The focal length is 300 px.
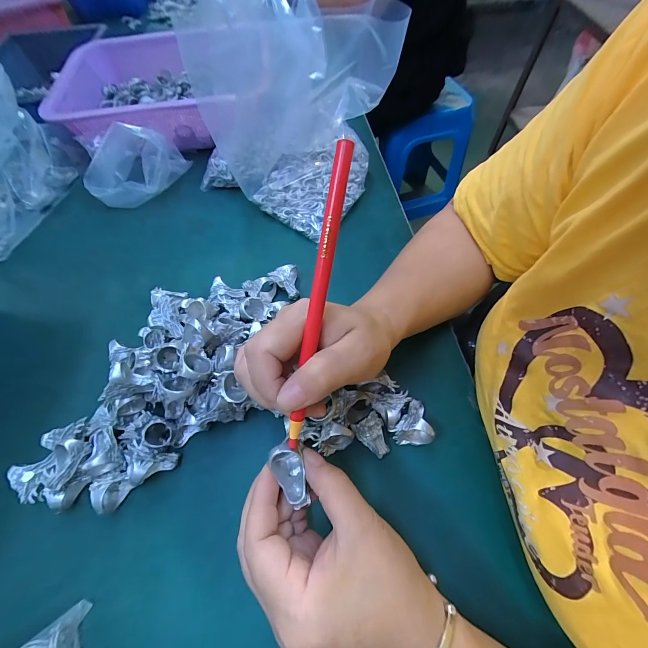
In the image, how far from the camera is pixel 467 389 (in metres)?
0.283

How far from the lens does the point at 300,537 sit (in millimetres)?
185

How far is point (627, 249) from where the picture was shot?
0.146m

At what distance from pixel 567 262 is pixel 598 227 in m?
0.021

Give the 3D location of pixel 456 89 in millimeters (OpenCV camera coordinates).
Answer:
(357, -631, 818)

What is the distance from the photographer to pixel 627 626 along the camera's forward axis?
133 millimetres

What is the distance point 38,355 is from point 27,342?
2.5cm

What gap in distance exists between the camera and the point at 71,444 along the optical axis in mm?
244

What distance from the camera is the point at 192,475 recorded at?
26.0cm

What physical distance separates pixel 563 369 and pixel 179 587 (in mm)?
298

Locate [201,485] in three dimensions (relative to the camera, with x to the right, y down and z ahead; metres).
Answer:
(-0.103, 0.136, 0.257)

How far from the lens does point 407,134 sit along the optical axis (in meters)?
0.870

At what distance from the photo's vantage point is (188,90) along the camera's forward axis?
0.481 metres

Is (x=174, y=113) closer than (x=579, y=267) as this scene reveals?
No

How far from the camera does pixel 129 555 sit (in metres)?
0.234

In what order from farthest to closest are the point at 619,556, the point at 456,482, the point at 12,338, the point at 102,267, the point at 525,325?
the point at 102,267, the point at 12,338, the point at 456,482, the point at 525,325, the point at 619,556

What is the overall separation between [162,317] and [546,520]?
32.1 cm

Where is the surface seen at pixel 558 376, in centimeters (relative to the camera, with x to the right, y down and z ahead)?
(13.9, 3.1, 18.0)

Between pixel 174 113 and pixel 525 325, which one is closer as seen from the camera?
pixel 525 325

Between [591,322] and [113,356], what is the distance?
0.371 meters

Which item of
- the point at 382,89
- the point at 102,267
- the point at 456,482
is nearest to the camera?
the point at 456,482

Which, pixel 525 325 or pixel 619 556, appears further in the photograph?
pixel 525 325

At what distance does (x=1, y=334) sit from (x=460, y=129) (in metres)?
1.123
